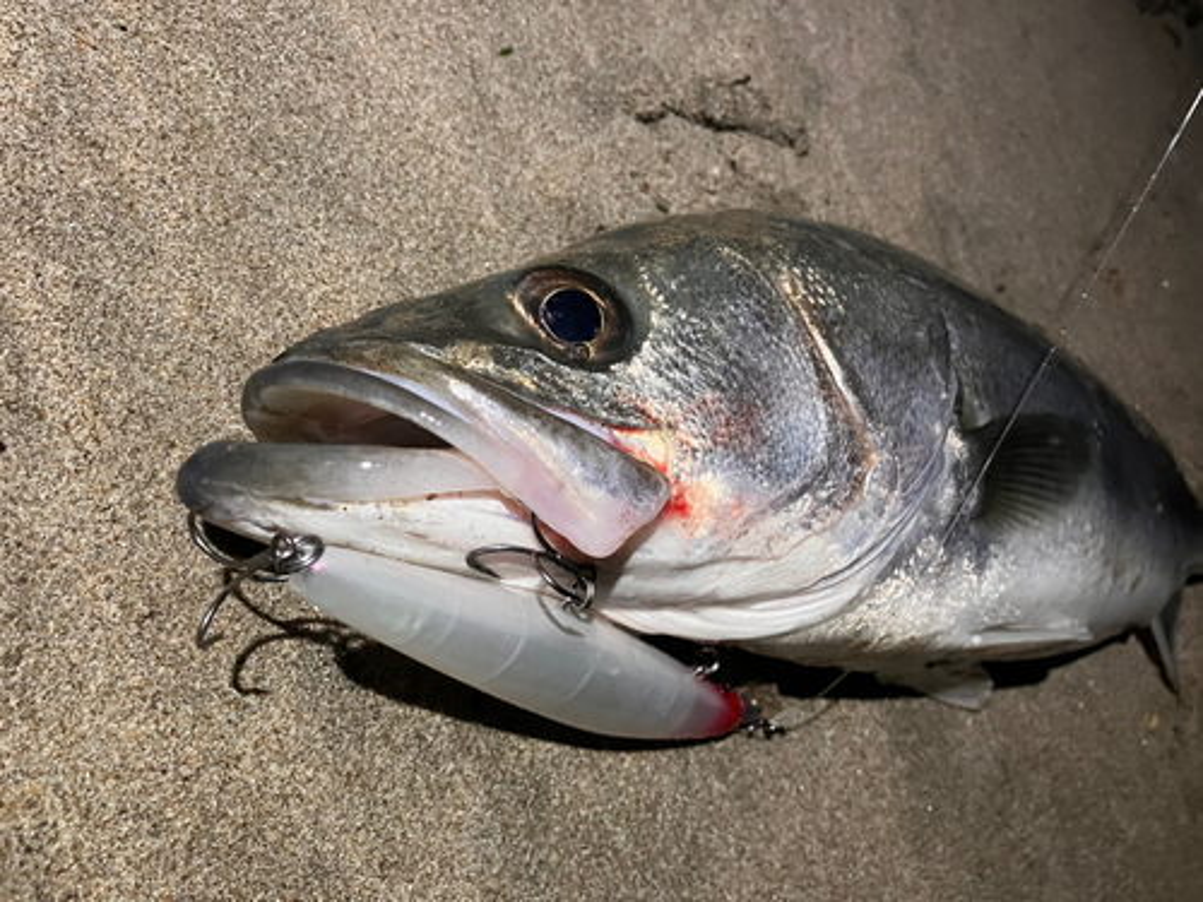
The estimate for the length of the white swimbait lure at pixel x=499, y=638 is 5.8 inches.
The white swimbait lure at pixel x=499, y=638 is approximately 1.0 inches in width.
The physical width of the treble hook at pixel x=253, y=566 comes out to 0.8 inches.
